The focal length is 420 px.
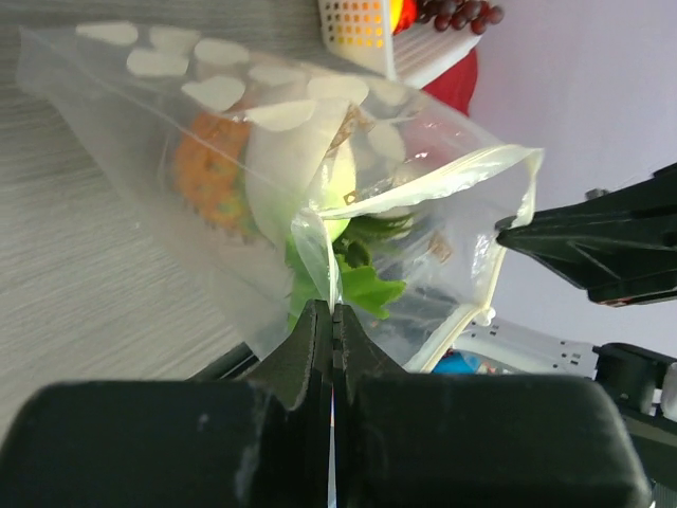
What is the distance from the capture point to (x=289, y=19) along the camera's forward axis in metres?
0.404

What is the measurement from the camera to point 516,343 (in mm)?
574

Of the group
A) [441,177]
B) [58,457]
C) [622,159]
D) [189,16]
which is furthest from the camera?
[622,159]

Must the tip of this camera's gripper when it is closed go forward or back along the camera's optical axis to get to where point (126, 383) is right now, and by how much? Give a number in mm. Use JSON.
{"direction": "back", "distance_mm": 115}

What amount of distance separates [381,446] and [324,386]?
48 millimetres

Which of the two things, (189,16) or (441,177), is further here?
(189,16)

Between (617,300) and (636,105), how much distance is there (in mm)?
573

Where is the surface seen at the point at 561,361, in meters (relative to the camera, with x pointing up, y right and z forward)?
(-0.139, 0.294, 0.547)

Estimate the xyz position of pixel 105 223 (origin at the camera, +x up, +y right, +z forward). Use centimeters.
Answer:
(2.4, -17.7, 31.1)

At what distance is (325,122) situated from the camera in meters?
0.168

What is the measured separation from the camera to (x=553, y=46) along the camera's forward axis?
2.260 feet

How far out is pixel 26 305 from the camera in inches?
11.05

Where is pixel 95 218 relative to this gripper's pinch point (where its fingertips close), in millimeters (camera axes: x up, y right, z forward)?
(46, -176, 154)

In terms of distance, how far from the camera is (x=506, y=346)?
1.889ft

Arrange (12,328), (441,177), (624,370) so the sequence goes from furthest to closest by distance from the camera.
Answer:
(624,370) → (12,328) → (441,177)

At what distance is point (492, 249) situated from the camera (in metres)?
0.239

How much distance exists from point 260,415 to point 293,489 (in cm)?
3.0

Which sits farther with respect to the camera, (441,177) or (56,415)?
(441,177)

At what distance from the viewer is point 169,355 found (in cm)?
39.3

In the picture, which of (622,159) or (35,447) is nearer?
(35,447)

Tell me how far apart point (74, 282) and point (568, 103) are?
0.768 m

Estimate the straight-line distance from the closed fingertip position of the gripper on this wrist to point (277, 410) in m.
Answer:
0.109

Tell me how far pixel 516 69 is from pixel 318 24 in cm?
45.5

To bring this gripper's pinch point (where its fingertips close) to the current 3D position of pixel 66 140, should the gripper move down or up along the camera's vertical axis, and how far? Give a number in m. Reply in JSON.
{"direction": "up", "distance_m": 0.096}

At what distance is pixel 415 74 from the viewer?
1.425 feet

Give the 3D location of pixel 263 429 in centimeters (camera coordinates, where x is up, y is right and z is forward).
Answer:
(-1.4, -0.6, 3.4)

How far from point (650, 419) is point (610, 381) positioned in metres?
0.054
